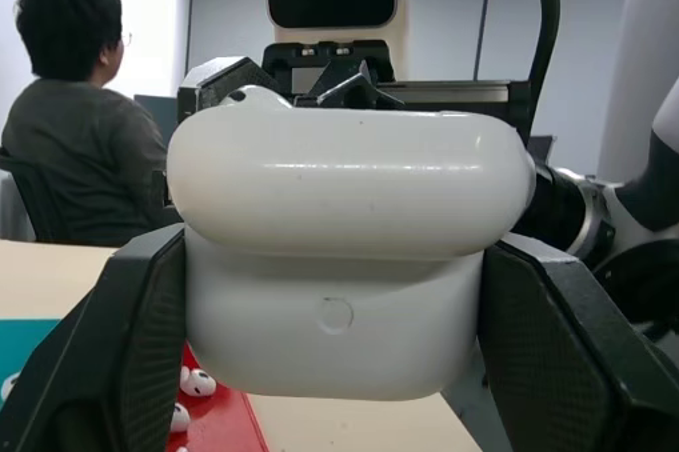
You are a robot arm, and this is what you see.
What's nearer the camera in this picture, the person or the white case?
The white case.
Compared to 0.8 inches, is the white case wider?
Yes.
